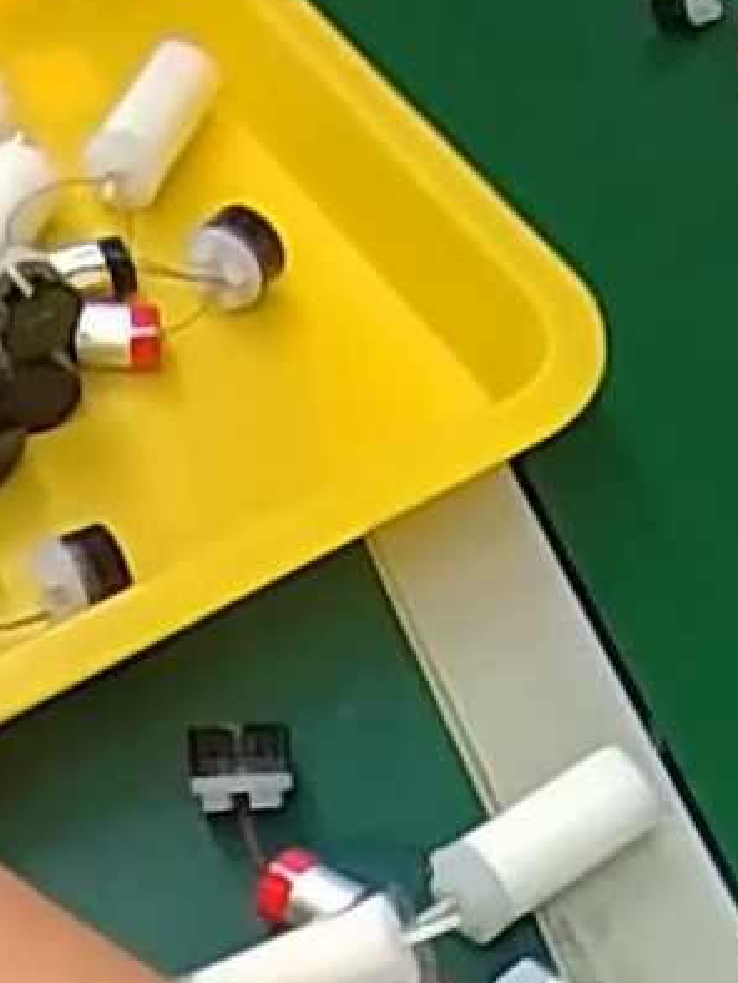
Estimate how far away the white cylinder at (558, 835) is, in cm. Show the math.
Edges: (436, 903), (646, 771)
Actual span: about 5.2 cm
Span in the image = sqrt((646 - 436)^2 + (903 - 771)^2) = 248 px
Focal length: about 1880 px
Distance from the camera = focal length * actual span / span in the image = 1880 * 5.2 / 248 = 39.4 cm
